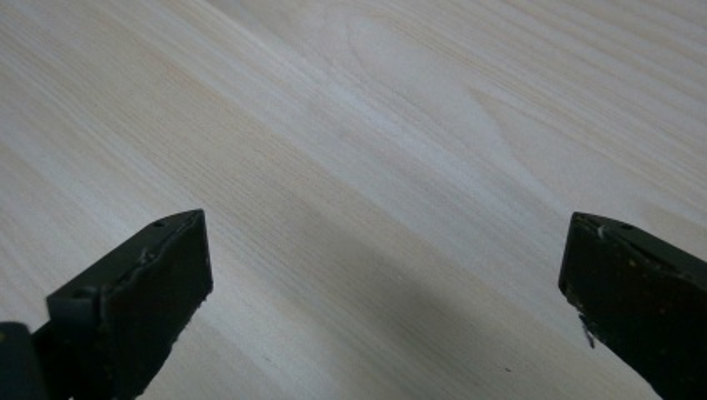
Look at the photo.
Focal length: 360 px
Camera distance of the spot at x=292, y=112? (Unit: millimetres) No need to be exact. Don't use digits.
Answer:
one hundred sixty-nine millimetres
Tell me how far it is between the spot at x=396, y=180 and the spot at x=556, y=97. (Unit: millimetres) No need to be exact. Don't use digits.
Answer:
eighty-three millimetres
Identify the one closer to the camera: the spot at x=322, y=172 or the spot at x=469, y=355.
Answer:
the spot at x=469, y=355
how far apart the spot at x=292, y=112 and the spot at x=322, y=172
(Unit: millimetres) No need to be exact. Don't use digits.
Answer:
thirty-three millimetres
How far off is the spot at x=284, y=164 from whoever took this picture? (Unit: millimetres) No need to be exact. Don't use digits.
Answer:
one hundred sixty-three millimetres
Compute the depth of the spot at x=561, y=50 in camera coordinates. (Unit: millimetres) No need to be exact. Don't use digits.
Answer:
one hundred sixty-nine millimetres
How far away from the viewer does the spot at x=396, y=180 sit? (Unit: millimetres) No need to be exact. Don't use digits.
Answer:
one hundred fifty-nine millimetres
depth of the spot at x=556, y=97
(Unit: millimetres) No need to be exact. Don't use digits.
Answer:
one hundred sixty-three millimetres
